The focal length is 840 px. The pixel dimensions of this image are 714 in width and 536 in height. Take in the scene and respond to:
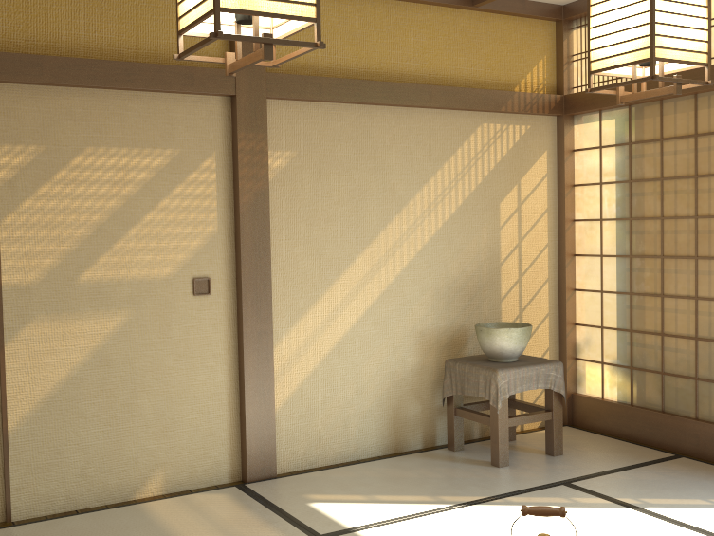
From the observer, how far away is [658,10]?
2.14 metres

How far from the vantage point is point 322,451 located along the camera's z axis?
5179mm

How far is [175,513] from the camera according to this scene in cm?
433

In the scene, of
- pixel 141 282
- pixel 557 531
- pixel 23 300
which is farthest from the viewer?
pixel 141 282

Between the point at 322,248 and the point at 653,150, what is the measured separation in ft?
7.35

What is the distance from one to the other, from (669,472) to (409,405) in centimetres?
161

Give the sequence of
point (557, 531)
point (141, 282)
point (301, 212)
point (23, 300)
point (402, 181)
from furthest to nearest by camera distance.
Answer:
point (402, 181), point (301, 212), point (141, 282), point (23, 300), point (557, 531)

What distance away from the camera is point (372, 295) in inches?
210

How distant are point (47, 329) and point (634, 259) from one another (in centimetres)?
371

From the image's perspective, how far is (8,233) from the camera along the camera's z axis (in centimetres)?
422

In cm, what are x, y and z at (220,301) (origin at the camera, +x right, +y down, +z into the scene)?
(-78, 19, 481)

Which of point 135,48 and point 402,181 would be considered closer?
point 135,48

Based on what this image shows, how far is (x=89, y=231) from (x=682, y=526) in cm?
331

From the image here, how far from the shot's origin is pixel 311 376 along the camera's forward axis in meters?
5.12

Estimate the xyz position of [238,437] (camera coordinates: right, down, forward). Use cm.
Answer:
(-69, 99, 490)

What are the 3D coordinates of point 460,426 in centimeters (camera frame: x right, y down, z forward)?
(67, 102, 544)

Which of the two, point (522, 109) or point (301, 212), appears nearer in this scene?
point (301, 212)

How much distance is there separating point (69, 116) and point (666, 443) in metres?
4.11

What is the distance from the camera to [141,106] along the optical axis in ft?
14.9

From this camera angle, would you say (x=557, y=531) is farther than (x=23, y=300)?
No

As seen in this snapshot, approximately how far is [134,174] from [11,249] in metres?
0.75

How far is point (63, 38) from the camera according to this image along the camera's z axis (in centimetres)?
432

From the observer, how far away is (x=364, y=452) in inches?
210
